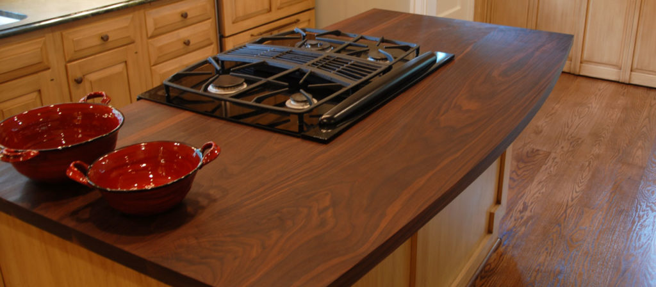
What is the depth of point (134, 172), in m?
1.050
